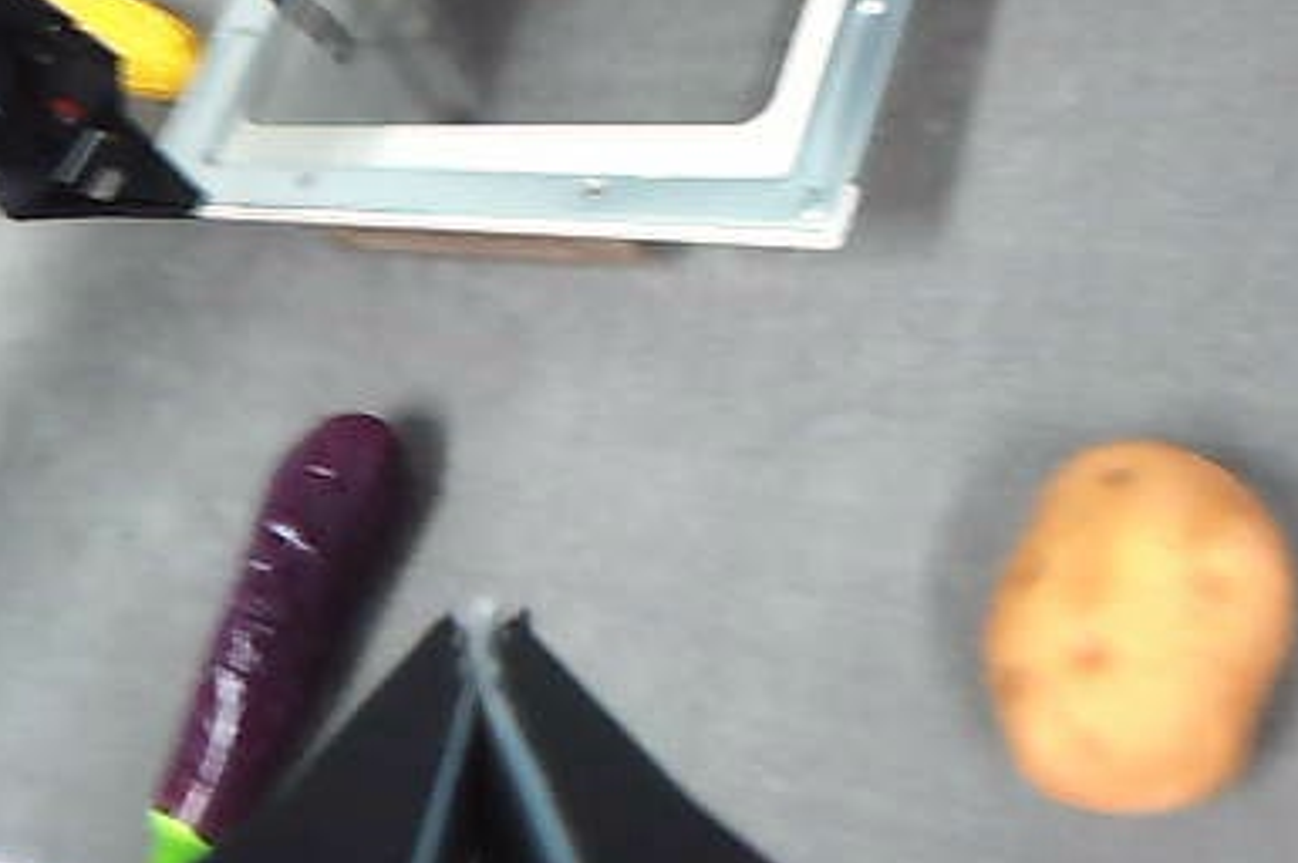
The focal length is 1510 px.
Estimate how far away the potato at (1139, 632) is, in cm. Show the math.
Actual size ≈ 9.0 cm
Edges: (1064, 804), (1213, 464)
Size in pixels = √((1213 − 1064)² + (804 − 464)²) = 371 px
Distance from the camera = focal length × actual size ÷ size in pixels = 1510 × 9.0 ÷ 371 = 36.6 cm
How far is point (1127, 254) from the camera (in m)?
0.448
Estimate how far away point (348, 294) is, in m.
0.588
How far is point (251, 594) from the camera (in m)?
0.495
